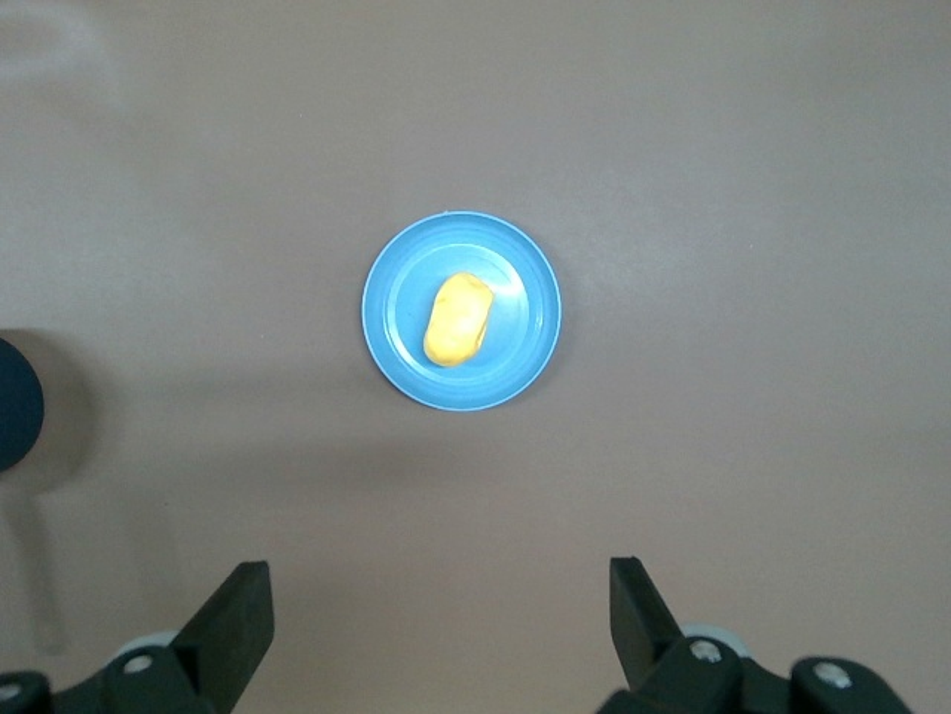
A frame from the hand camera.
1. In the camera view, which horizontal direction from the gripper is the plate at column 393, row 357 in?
Left.
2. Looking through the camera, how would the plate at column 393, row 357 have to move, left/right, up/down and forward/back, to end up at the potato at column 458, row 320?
6.8 cm right, 3.5 cm up, 4.5 cm back.
